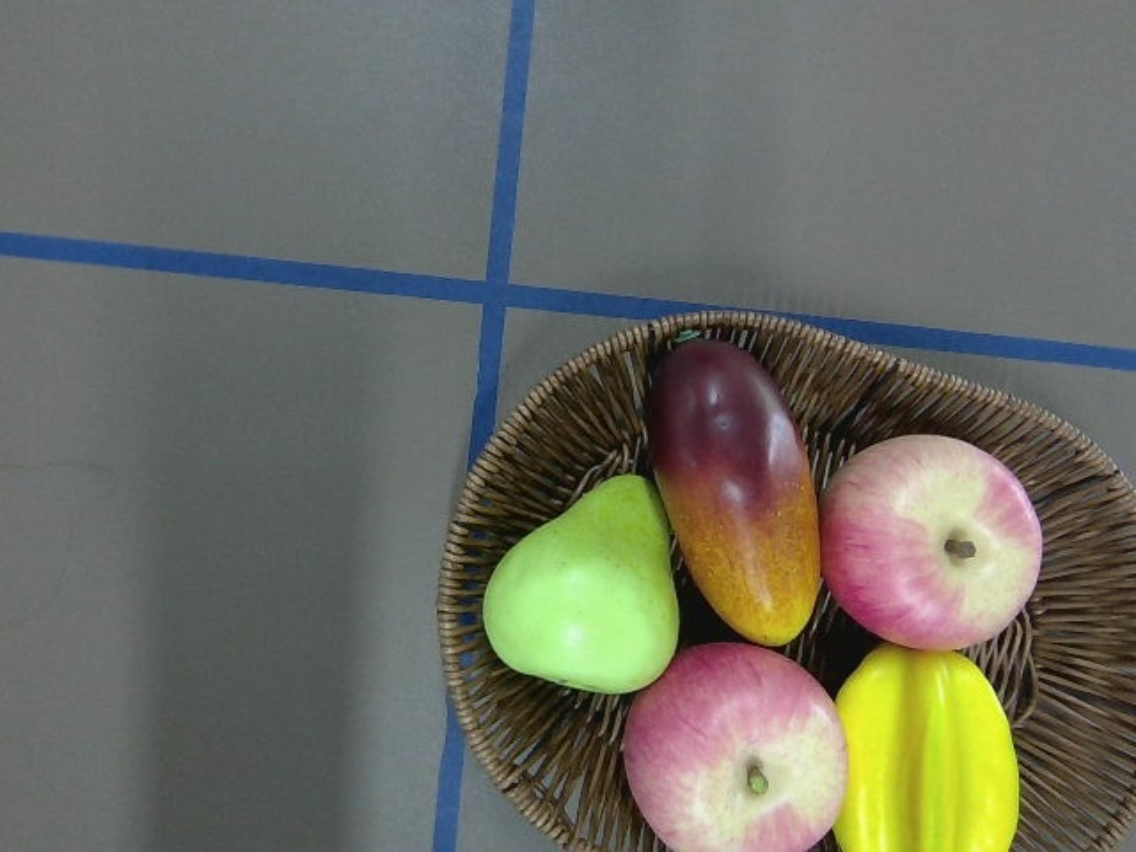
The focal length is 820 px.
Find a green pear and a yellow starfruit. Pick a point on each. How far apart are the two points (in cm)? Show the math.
Green pear: pixel (586, 595), depth ≈ 29.8 cm
Yellow starfruit: pixel (927, 757), depth ≈ 31.2 cm
Difference in the image plane ≈ 14.5 cm
Depth difference = 31.2 − 29.8 = 1.4 cm
Total distance = √(difference in the image plane² + depth difference²) = √(14.5² + 1.4²) = 14.6 cm
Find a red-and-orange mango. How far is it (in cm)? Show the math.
Location: (737, 489)
Edges: (687, 341), (791, 639)
Size in the image = √((791 − 687)² + (639 − 341)²) = 316 px
True size ≈ 12.2 cm
Distance = focal length × true size / size in the image = 820 × 12.2 / 316 = 31.7 cm
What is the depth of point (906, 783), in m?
0.31
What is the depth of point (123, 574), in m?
0.35
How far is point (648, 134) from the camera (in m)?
0.37
